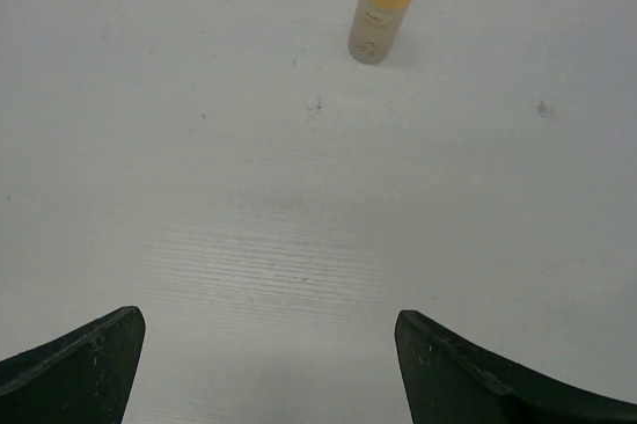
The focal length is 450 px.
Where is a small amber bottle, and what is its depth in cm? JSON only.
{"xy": [385, 2], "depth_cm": 30.9}
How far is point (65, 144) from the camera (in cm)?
36.5
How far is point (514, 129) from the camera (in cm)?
37.5
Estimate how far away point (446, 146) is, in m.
0.37
